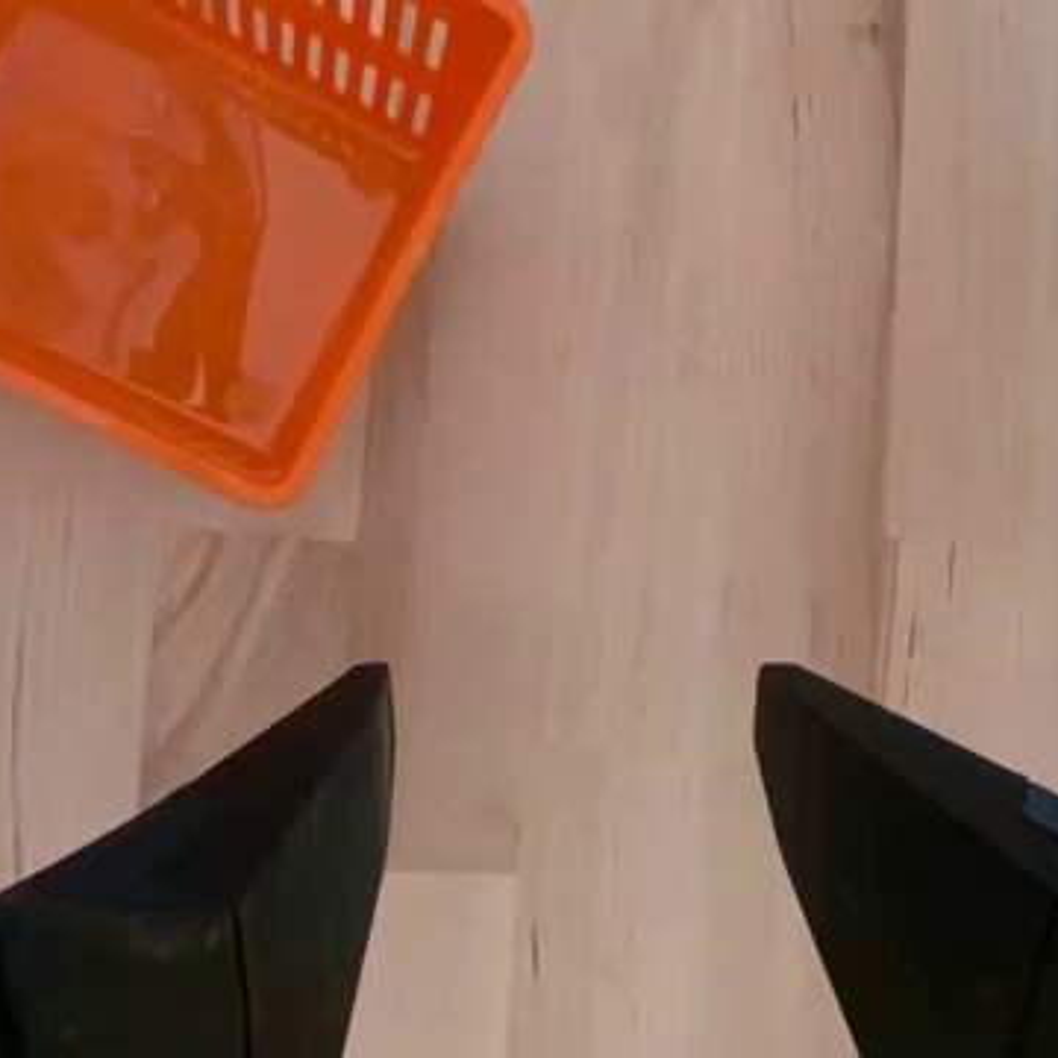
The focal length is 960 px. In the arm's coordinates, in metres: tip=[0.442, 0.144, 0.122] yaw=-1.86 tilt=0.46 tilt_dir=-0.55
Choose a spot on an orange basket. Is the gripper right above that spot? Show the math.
Orange basket: pixel (116, 189)
Going straight down, the gripper lands at: (485, 658)
Gap right in the picture ≈ -0.088 m
Gap up in the picture ≈ 0.110 m
Picture right, in the arm's axes = (cos(yaw), sin(yaw)) = (cos(-1.86), sin(-1.86)) = (-0.285, -0.958)
Picture up, in the arm's axes = (-sin(yaw), cos(yaw)) = (0.958, -0.285)
Move = gap right × picture right + gap up × picture up = -0.088 × (-0.285, -0.958) + 0.110 × (0.958, -0.285) = (0.130, 0.053) m
Target = tip + move = (0.442, 0.144) + (0.130, 0.053) = (0.572, 0.197) m
Distance to move = √(0.130² + 0.053²) = 0.140 m
Lined up (within 0.02 m)? 0.140 ≥ 0.02, so no
